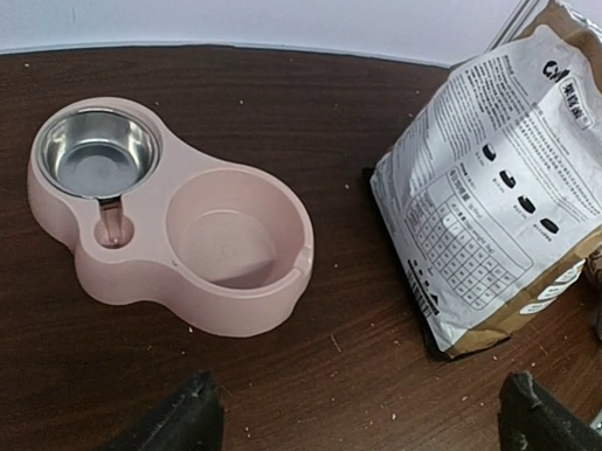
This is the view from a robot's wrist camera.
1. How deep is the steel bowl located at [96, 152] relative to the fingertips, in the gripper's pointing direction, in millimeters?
approx. 258 mm
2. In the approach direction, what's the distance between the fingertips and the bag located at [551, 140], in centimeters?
approx. 21.4 cm
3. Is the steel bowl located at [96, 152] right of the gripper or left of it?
left
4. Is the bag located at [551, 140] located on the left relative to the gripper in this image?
no
